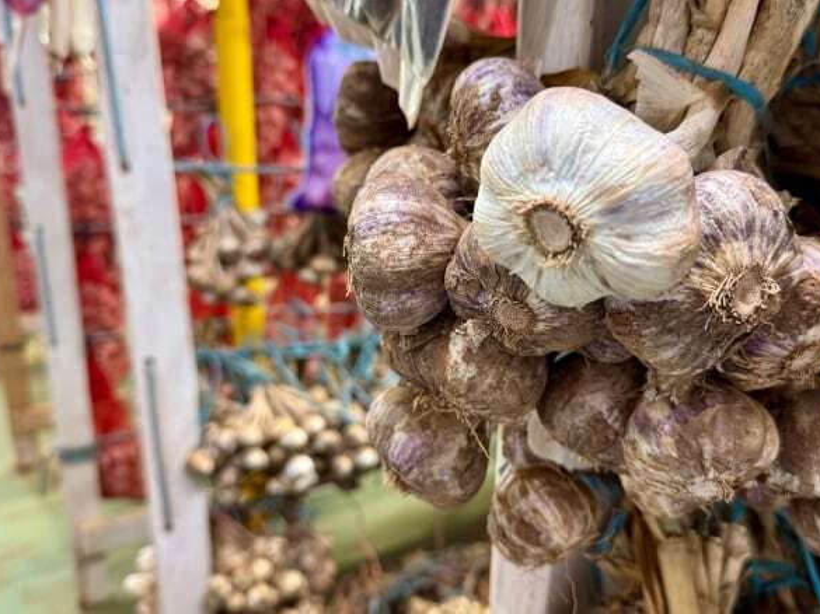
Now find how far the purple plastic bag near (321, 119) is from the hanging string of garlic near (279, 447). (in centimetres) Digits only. 44.2
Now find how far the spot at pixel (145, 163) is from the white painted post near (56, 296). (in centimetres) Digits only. 50.8
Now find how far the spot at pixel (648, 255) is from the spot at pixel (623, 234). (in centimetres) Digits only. 1.4
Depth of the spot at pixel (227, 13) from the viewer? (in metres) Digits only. 1.415
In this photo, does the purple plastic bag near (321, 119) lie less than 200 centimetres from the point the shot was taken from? Yep
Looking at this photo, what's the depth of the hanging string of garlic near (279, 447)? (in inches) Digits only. 51.3
